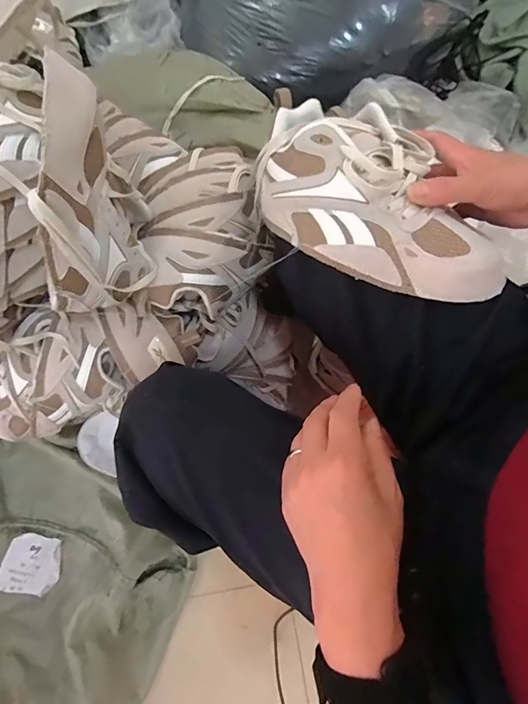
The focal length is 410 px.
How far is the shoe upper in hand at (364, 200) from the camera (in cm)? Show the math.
Edges: (258, 155), (507, 279)
Physical size ≈ 24.6 cm
Size in the image = √((507 − 258)² + (279 − 155)²) = 278 px
Depth = focal length × physical size / size in the image = 410 × 24.6 / 278 = 36.3 cm
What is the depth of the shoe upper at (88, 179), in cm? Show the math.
Edges: (46, 52), (133, 293)
Physical size ≈ 22.4 cm
Size in the image = √((133 − 46)² + (293 − 52)²) = 256 px
Depth = focal length × physical size / size in the image = 410 × 22.4 / 256 = 35.9 cm
